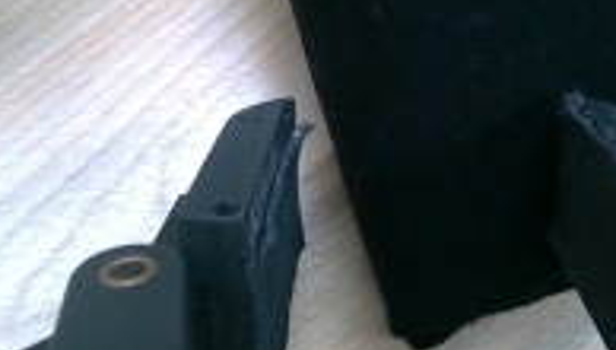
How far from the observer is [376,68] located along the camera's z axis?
11.3 cm

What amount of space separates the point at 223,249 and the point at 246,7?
0.077m

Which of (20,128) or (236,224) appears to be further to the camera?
(20,128)

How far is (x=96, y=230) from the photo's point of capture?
121 millimetres

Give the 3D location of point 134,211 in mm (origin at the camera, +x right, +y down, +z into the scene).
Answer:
(-30, 6, 123)

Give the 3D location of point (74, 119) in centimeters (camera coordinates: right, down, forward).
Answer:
(-4.1, -1.0, 12.5)

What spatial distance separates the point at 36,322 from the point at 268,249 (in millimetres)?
53

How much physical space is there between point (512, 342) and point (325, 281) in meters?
0.036

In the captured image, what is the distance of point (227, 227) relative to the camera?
0.071 meters

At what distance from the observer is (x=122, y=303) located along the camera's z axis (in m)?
0.065

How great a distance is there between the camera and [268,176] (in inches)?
3.29

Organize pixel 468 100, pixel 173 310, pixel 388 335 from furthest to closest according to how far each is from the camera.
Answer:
1. pixel 388 335
2. pixel 468 100
3. pixel 173 310

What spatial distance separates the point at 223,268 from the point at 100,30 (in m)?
0.075

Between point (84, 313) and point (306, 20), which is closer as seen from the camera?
point (84, 313)

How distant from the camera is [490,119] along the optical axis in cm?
9.5

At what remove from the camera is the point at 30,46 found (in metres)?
0.128

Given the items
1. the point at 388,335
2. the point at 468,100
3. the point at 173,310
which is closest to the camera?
the point at 173,310

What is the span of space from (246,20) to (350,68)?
32mm

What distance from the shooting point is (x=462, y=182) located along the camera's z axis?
9.8 centimetres

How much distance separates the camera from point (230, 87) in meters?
0.132

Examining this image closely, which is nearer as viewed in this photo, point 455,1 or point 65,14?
point 455,1

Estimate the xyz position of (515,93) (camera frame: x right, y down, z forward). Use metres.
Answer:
(0.029, -0.011, 0.094)

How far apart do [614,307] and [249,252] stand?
4.3 cm
